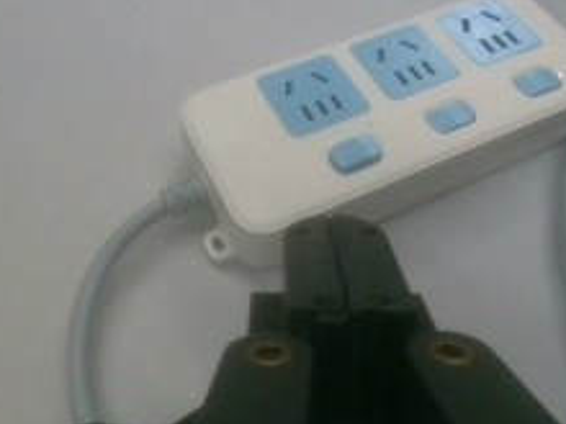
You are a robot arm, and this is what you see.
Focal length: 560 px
**I want to know how far point x=88, y=229 is from the camera.**
Depth: 0.218 metres.

**Is point x=176, y=186 at less than 0.5 metres from the camera? (Y/N)**
Y.

**Point x=176, y=186 from point x=88, y=229, distance?**
Just about 0.043 metres.

**How far back from the lens is point x=361, y=194?**
The depth is 0.195 metres.

**What's the distance from my viewpoint to point x=140, y=206?**
0.224 metres.

**Depth reading at point x=410, y=134?**
The camera is 0.207 metres from point x=410, y=134.

